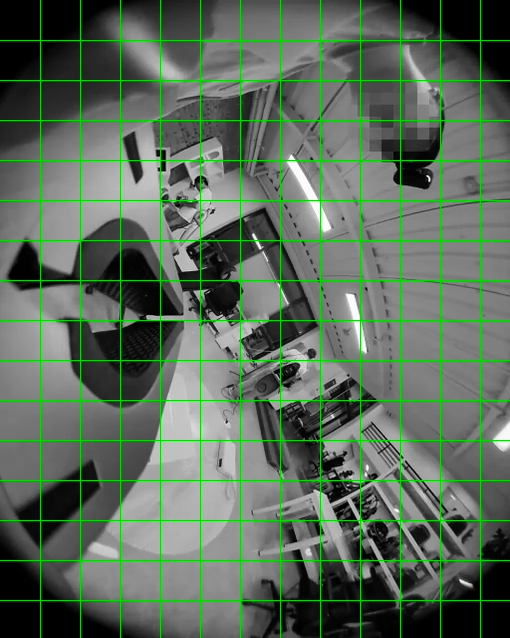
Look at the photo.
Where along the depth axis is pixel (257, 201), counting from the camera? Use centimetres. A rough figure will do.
~362 centimetres
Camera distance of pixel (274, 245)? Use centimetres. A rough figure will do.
~422 centimetres
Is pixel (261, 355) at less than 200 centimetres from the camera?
no
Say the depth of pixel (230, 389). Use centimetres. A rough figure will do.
~293 centimetres
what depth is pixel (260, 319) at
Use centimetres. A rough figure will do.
~387 centimetres
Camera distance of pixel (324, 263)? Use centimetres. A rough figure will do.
~345 centimetres
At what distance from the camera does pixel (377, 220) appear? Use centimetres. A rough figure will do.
~159 centimetres
